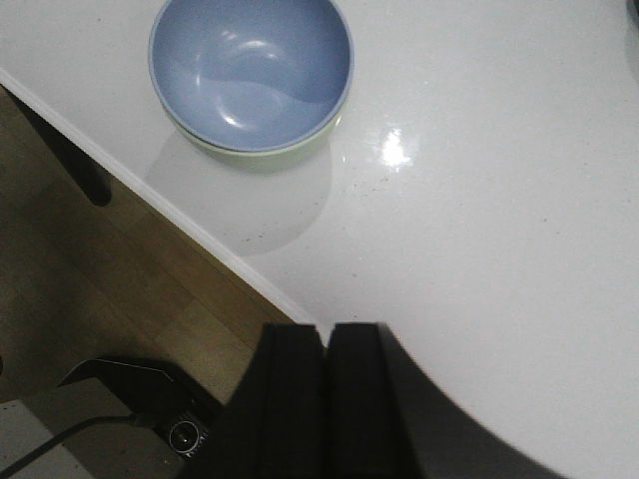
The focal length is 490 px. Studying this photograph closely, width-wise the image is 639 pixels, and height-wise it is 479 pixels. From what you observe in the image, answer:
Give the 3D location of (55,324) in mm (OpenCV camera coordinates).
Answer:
(-586, 218, 1114)

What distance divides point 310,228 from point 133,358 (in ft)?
2.853

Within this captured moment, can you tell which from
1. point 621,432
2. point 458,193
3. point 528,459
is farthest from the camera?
point 458,193

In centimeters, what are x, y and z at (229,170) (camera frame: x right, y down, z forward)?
(-6.7, -4.4, 37.7)

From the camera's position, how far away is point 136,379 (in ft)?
3.157

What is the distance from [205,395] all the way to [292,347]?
1029 millimetres

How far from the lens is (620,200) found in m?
0.371

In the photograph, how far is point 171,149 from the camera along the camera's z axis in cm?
38.4

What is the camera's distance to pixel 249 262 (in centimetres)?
34.7

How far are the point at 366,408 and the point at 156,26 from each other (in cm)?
31.5

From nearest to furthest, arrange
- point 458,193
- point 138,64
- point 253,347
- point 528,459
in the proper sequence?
point 528,459 → point 458,193 → point 138,64 → point 253,347

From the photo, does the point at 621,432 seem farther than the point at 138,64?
No

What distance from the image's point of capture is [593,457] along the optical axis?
300mm

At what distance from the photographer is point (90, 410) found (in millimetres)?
765

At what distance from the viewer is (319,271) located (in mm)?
345

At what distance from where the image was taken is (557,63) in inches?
16.72

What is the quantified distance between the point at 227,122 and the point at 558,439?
30.9 centimetres

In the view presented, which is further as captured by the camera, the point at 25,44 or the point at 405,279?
the point at 25,44

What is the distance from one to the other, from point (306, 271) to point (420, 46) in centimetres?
23.0

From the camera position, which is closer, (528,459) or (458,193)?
(528,459)

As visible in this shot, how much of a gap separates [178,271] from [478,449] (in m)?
1.150

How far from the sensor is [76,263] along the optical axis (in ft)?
3.852

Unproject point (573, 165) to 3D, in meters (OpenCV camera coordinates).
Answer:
(0.199, -0.048, 0.383)
